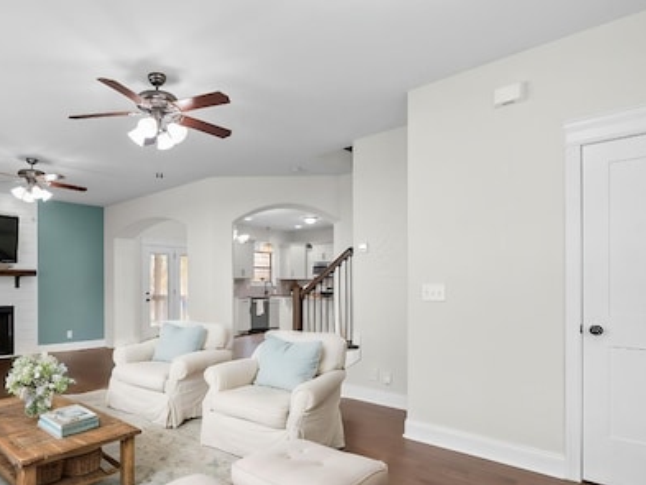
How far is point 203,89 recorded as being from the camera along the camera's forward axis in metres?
3.53

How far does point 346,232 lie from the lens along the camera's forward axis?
6.17m

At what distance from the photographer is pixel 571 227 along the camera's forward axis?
3.18 metres

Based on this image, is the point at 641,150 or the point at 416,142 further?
the point at 416,142

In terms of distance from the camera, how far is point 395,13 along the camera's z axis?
9.20 ft

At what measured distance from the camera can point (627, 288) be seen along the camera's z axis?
9.94 ft

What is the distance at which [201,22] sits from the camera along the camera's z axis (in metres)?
2.68

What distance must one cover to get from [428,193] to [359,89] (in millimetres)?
984

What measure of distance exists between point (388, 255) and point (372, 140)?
1.20 m

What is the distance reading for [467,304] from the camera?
3.48 meters

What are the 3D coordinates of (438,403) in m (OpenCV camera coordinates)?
(0.85, 1.24, 3.53)

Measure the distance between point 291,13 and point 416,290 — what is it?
85.3 inches

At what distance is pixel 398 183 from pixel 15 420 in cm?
382

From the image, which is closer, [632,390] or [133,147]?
[632,390]

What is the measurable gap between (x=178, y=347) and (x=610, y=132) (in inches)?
142

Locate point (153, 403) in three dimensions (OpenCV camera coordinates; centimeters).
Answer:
(-149, 142, 364)

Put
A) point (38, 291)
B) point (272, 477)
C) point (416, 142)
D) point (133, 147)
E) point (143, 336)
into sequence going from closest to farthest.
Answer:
1. point (272, 477)
2. point (416, 142)
3. point (133, 147)
4. point (38, 291)
5. point (143, 336)

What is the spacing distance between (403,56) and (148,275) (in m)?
7.19

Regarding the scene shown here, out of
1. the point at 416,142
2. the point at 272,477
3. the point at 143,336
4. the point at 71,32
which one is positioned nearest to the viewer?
the point at 272,477

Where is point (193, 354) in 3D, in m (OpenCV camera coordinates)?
(-1.18, 1.01, 3.85)

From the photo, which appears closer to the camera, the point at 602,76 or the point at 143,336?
the point at 602,76

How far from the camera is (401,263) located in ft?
15.0

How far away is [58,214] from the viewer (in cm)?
747
